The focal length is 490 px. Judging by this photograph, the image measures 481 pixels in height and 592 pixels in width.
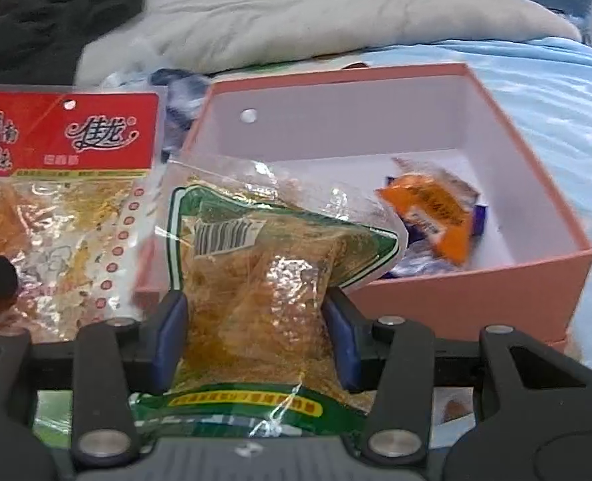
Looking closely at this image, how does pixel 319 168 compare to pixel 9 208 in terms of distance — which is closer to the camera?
pixel 9 208

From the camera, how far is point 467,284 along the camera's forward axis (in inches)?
11.52

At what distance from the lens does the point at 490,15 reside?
0.831 meters

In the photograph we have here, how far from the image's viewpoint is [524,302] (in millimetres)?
305

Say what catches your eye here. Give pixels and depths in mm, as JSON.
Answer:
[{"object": "black jacket", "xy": [10, 30], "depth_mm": 752}, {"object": "grey quilt", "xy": [311, 17], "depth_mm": 857}, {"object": "orange packet", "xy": [431, 217], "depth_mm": 415}, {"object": "pink box", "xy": [471, 284], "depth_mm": 293}, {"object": "green-edged packet", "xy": [264, 277], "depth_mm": 140}]

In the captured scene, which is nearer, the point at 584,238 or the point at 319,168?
the point at 584,238

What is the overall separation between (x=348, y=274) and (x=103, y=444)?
0.328 feet

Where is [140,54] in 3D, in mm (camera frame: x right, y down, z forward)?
(-260, -312, 764)

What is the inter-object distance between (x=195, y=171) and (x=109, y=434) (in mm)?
117

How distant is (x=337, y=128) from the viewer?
591 millimetres

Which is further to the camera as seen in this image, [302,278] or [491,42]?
[491,42]

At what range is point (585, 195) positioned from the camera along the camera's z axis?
50.6 centimetres

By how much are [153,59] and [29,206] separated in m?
0.612

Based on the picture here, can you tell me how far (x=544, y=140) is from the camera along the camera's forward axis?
60.4cm

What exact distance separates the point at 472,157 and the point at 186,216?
487 millimetres

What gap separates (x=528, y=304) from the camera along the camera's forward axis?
0.307 meters

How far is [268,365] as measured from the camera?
0.412 ft

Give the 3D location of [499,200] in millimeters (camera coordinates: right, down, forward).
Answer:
(207, -37, 474)
